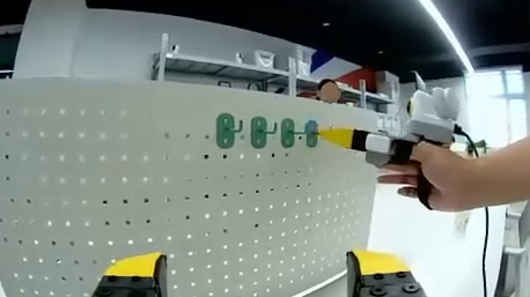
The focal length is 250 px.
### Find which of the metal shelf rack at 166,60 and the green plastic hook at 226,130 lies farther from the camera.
The metal shelf rack.

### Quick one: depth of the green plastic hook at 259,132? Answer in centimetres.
~34.3 cm.

